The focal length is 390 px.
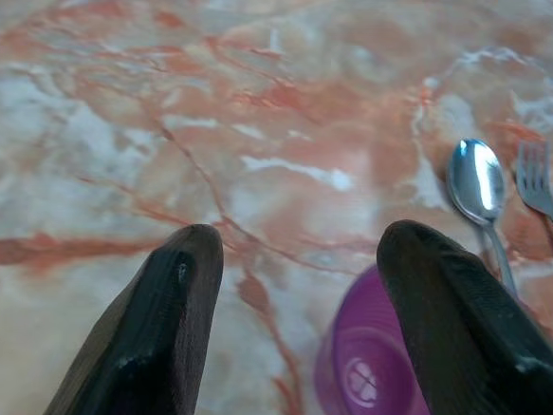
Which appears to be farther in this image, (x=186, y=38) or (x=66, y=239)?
(x=186, y=38)

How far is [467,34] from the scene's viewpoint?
362mm

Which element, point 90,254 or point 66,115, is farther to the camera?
point 66,115

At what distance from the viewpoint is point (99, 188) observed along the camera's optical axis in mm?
235

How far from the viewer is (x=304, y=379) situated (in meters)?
0.191

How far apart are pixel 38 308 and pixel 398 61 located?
317 mm

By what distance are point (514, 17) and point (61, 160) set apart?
0.432m

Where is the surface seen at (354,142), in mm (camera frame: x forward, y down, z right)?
(276, -46, 55)

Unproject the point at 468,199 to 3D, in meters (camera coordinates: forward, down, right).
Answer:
(0.248, -0.005, 0.123)

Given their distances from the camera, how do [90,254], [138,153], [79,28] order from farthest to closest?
[79,28]
[138,153]
[90,254]

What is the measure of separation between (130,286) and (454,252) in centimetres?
6.2

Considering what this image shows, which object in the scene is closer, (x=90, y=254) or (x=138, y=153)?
(x=90, y=254)

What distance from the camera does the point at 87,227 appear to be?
0.221 metres

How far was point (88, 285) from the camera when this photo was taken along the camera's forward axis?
0.672ft

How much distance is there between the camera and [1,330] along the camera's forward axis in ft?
0.622

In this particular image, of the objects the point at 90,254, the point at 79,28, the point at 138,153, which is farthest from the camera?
the point at 79,28

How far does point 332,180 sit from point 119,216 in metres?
0.135

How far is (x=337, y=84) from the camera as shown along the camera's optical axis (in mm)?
306

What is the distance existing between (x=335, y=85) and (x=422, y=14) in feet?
0.475

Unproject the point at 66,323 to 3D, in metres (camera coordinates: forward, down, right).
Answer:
(0.194, 0.059, -0.107)

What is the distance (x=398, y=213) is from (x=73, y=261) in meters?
0.196

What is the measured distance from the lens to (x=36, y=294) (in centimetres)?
20.0

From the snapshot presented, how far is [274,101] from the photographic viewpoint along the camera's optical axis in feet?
0.948
